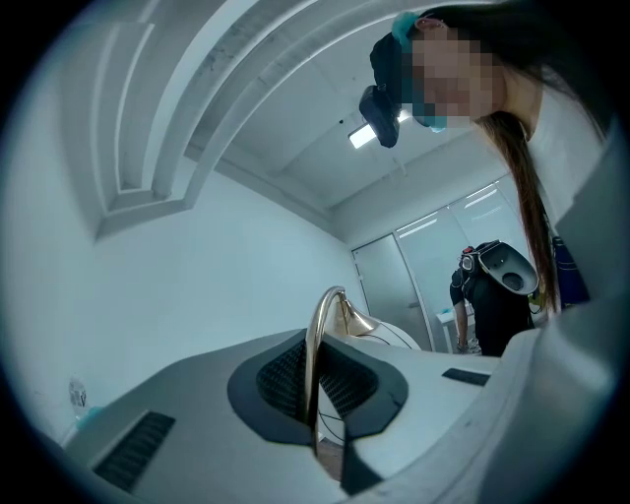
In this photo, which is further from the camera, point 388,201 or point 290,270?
point 388,201

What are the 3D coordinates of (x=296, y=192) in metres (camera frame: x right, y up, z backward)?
(-0.312, 1.010, -2.387)

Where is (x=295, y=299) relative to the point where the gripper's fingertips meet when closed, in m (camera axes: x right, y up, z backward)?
(-0.191, -0.393, -1.237)

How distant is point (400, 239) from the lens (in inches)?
93.01

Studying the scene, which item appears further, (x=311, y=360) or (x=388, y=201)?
(x=388, y=201)

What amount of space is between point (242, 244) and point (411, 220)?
98.95 inches

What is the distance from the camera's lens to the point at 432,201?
2030 mm

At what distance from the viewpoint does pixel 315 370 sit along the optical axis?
3.41 inches

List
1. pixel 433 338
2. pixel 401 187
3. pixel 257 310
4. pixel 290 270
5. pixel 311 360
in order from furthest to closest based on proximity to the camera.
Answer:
pixel 401 187 → pixel 433 338 → pixel 290 270 → pixel 257 310 → pixel 311 360

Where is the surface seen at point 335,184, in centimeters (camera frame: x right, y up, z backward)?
(37.4, 127.9, -264.1)

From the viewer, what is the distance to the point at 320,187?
2.667m

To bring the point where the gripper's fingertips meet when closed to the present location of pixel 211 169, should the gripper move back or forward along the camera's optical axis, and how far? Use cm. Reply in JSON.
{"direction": "forward", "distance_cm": 58.0}

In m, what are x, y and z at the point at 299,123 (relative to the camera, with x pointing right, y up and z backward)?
(-0.192, 1.593, -1.489)

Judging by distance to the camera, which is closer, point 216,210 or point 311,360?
point 311,360

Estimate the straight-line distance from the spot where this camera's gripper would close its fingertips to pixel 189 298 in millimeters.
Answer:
950

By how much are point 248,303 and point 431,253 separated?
8.445 feet

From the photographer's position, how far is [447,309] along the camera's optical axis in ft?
5.435

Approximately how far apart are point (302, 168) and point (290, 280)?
6.051 ft

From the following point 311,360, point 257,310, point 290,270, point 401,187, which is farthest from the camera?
point 401,187

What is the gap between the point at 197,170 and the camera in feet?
2.168

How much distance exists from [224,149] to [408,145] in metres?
2.705

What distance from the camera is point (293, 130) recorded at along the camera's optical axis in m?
1.564

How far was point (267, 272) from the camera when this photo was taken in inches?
47.87

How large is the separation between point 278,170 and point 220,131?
1667 mm

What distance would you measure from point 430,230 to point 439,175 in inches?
40.44

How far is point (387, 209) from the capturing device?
2505mm

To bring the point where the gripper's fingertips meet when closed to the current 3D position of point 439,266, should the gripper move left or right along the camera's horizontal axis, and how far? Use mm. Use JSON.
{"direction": "right", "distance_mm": 1923}
